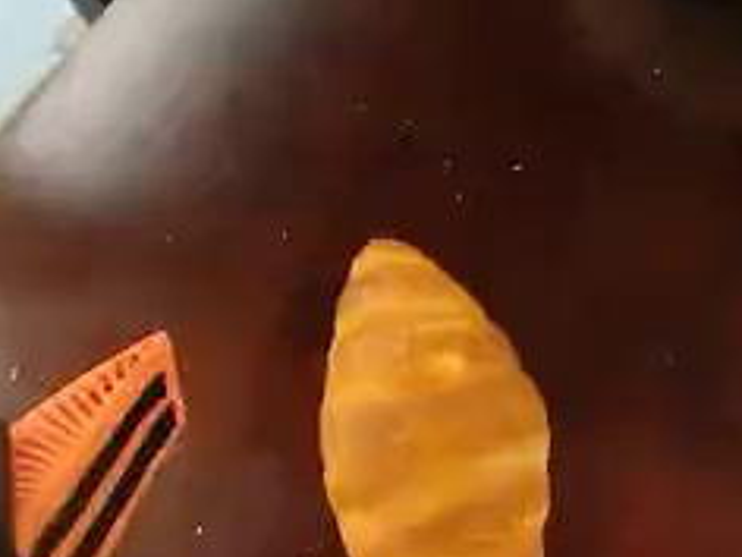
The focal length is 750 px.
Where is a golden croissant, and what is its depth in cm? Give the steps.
Location: (432, 423)
Edges: (328, 487), (548, 487)
Size in pixels = 548 - 328 = 220 px
True size ≈ 6.2 cm
Distance = focal length · true size / size in pixels = 750 · 6.2 / 220 = 21.1 cm
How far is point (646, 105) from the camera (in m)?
0.326
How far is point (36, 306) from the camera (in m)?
0.271
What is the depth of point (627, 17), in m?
0.354
